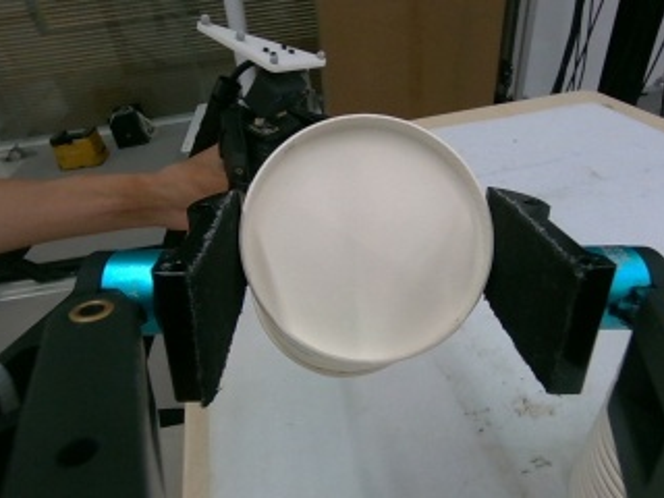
The spot at (577, 297) lies at roughly 0.076 m from the camera.
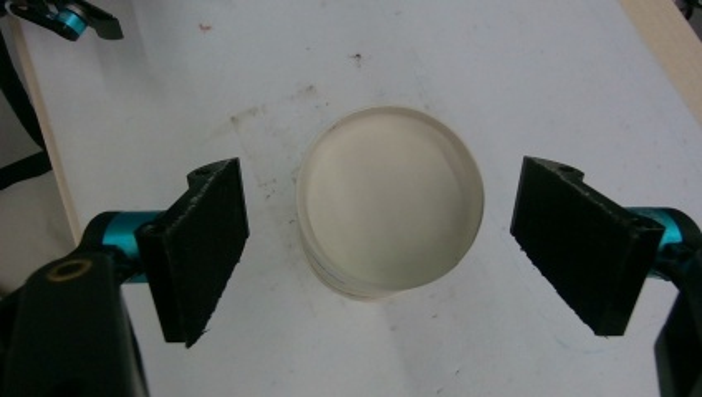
The spot at (254, 71) lies at roughly 0.308 m from the camera.
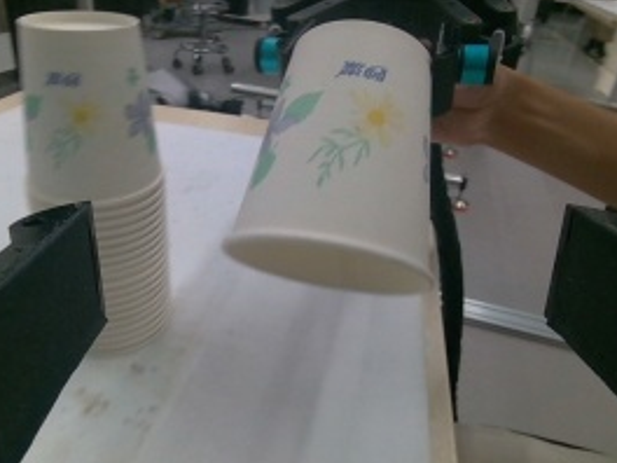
The spot at (550, 368) lies at roughly 1.236 m from the camera.
